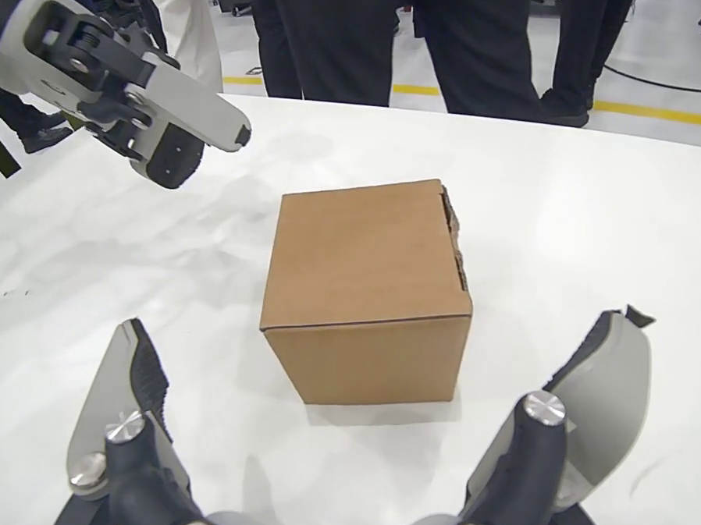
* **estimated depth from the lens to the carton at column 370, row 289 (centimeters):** 15.0
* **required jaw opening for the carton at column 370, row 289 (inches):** 3.2
